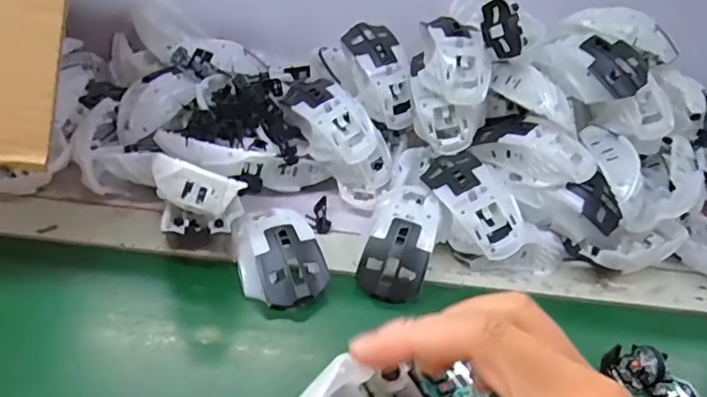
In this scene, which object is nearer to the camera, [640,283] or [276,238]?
[276,238]

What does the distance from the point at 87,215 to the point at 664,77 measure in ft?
1.796

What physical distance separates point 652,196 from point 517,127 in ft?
0.497

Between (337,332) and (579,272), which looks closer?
(337,332)

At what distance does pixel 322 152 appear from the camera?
49.8cm

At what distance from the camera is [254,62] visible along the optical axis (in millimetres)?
577

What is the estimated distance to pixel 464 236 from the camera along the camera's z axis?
0.446 metres

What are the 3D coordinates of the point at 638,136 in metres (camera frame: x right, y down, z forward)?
(0.262, -0.057, 0.486)

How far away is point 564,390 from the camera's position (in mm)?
167

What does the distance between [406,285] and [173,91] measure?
28.7 cm

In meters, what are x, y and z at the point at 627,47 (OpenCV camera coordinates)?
(0.249, -0.137, 0.480)

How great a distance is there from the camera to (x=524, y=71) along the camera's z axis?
48.6 centimetres

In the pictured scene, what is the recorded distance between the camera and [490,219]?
0.452 metres

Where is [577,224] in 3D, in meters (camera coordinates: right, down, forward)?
(0.198, 0.023, 0.468)

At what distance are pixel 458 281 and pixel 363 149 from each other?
147mm

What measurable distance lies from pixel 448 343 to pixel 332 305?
0.845ft

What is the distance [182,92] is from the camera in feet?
1.672

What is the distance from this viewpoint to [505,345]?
0.173 m

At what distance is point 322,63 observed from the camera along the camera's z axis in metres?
0.595

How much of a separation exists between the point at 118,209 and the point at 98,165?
4.3 centimetres

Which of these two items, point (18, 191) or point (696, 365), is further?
point (18, 191)
